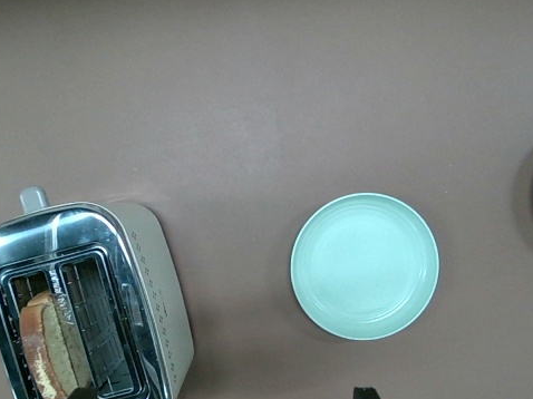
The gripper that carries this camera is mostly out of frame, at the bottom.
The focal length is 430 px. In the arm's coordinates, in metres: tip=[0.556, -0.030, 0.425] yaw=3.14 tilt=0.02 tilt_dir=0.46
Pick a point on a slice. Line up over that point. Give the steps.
Slice: pixel (54, 350)
Going straight down, the gripper lands at: (251, 248)
Error right in the image: about -0.175 m
Error up in the image: about -0.061 m
Image right, in the arm's axes = (cos(yaw), sin(yaw)) = (cos(3.14), sin(3.14)) = (-1.000, 0.002)
Image up, in the arm's axes = (-sin(yaw), cos(yaw)) = (-0.002, -1.000)
Move = error right * image right + error up * image up = -0.175 * (-1.000, 0.002) + (-0.061) * (-0.002, -1.000) = (0.175, 0.061) m
Goal = tip + move = (0.556, -0.030) + (0.175, 0.061) = (0.731, 0.031) m
Distance to move = sqrt(0.175^2 + 0.061^2) = 0.185 m
Lined up before the move (within 0.02 m)? 0.185 >= 0.02, so no
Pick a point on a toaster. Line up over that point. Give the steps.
Toaster: pixel (100, 256)
Going straight down, the gripper lands at: (251, 248)
Error right in the image: about -0.140 m
Error up in the image: about 0.019 m
Image right, in the arm's axes = (cos(yaw), sin(yaw)) = (cos(3.14), sin(3.14)) = (-1.000, 0.002)
Image up, in the arm's axes = (-sin(yaw), cos(yaw)) = (-0.002, -1.000)
Move = error right * image right + error up * image up = -0.140 * (-1.000, 0.002) + 0.019 * (-0.002, -1.000) = (0.140, -0.019) m
Goal = tip + move = (0.556, -0.030) + (0.140, -0.019) = (0.696, -0.049) m
Distance to move = sqrt(0.140^2 + (-0.019)^2) = 0.141 m
Lined up before the move (within 0.02 m)? 0.141 >= 0.02, so no
